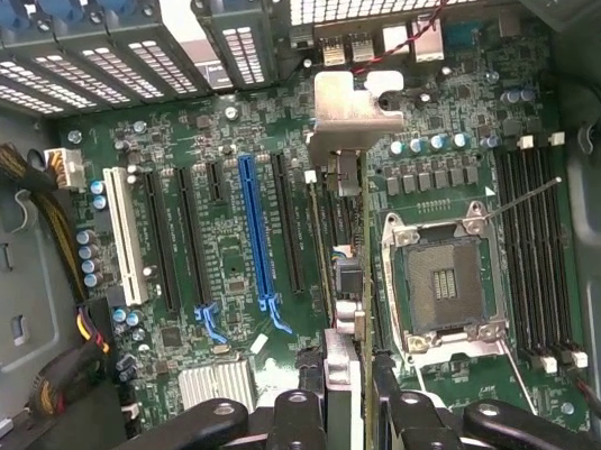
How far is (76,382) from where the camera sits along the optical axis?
242mm

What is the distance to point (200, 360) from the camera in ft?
0.951

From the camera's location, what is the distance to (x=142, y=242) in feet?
0.940

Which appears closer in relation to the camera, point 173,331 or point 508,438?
point 508,438

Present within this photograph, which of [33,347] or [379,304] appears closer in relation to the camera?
[33,347]

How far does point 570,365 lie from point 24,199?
341mm

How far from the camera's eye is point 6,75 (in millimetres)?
204

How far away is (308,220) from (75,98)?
0.495 feet

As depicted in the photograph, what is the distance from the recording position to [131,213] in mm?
283

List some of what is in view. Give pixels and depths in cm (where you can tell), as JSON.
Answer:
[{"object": "gpu", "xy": [339, 262]}, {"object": "motherboard", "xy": [229, 262], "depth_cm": 28.8}]

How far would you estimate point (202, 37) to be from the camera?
19.9 cm

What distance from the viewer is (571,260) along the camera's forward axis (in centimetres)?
28.7

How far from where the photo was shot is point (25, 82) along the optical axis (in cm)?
21.6

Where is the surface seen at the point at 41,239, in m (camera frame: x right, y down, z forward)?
(-0.151, 0.009, 0.262)

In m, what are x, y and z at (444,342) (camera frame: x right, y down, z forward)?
(0.094, 0.077, 0.283)

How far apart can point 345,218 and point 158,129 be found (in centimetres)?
13.2

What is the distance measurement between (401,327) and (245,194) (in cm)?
13.2

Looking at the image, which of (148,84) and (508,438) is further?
(148,84)
